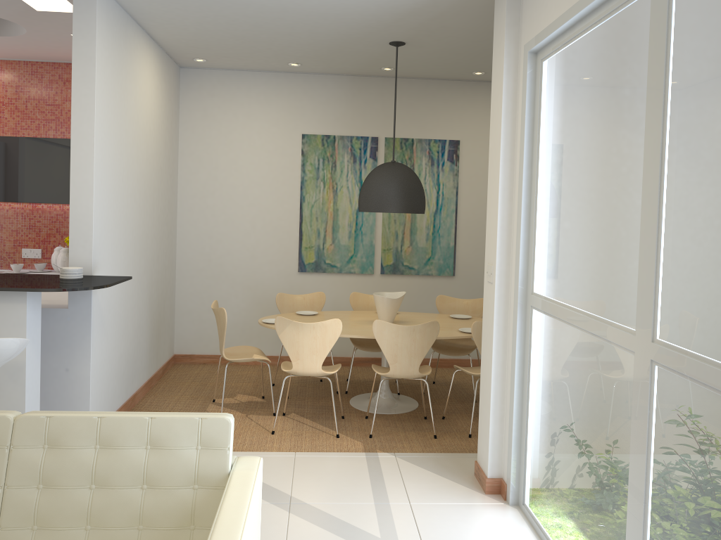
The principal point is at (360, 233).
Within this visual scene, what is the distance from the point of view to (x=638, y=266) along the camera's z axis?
237 cm

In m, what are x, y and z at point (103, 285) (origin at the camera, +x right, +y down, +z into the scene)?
(-1.55, 0.31, 3.75)

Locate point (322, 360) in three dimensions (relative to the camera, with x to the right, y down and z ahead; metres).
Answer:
(-0.29, 0.96, 4.71)

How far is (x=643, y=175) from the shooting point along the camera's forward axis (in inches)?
92.7

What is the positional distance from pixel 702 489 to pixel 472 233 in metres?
5.03

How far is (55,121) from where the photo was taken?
21.6 ft

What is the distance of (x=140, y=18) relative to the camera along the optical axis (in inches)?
196

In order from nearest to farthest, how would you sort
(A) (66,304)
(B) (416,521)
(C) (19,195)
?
(B) (416,521) < (A) (66,304) < (C) (19,195)

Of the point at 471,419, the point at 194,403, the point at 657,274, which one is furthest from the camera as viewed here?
the point at 194,403

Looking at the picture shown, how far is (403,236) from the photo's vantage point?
686 centimetres

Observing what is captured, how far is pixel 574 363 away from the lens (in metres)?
2.96

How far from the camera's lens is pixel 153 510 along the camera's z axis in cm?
221

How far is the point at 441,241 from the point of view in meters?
6.89

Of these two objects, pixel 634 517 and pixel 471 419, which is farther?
pixel 471 419

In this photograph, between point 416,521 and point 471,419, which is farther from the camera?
point 471,419

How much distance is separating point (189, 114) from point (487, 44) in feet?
10.6

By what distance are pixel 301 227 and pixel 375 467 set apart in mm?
3181

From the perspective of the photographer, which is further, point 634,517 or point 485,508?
point 485,508

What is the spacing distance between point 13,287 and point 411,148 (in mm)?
4348

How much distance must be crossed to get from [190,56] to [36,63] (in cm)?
177

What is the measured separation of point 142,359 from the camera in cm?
554

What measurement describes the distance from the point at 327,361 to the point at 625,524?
465 centimetres

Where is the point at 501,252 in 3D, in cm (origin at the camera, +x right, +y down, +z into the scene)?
(85, 12, 377)
